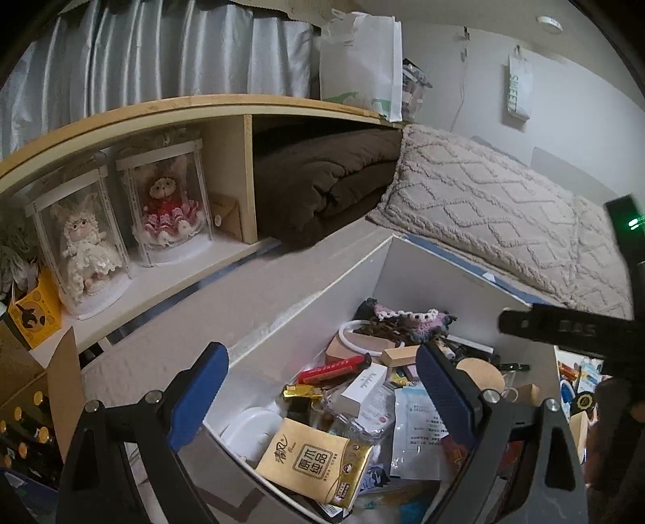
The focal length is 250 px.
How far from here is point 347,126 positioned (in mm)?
610

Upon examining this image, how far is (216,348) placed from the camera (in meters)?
0.097

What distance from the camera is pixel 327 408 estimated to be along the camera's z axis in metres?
0.200

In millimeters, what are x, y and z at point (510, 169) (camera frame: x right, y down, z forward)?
(567, -320, 522)

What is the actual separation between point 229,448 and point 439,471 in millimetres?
159

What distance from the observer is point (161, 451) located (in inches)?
1.74

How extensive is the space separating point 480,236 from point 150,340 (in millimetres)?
739

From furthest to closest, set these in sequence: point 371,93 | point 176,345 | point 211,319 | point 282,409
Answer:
point 371,93 > point 211,319 > point 176,345 > point 282,409

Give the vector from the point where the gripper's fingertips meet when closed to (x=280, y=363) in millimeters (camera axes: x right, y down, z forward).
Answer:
(-32, 38, 66)

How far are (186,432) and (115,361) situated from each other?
302 mm

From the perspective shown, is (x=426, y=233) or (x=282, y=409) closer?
(x=282, y=409)

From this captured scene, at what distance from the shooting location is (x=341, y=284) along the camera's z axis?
9.09 inches

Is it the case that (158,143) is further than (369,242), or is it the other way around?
(369,242)

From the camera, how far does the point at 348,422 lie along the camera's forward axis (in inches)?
7.15

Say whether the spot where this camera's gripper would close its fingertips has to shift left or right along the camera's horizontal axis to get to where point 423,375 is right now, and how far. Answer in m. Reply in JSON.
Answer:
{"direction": "right", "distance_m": 0.047}

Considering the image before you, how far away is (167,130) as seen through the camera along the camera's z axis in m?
0.299

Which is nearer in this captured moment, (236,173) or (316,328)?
(316,328)

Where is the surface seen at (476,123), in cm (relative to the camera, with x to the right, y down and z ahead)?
(72.2, -70.5, 80.7)

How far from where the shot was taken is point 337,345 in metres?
0.270

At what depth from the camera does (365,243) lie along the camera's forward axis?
21.85 inches

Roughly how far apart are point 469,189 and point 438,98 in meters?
0.695

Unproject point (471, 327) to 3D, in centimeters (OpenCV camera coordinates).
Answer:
(21.1, 7.0, 29.3)

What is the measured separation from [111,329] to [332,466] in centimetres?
35.6

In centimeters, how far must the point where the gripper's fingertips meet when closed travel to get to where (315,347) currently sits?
12.8

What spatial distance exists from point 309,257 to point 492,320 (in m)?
0.347

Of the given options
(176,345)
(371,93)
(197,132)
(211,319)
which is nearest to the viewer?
(176,345)

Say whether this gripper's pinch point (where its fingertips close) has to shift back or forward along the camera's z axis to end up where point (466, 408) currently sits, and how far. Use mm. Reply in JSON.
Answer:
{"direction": "back", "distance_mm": 68}
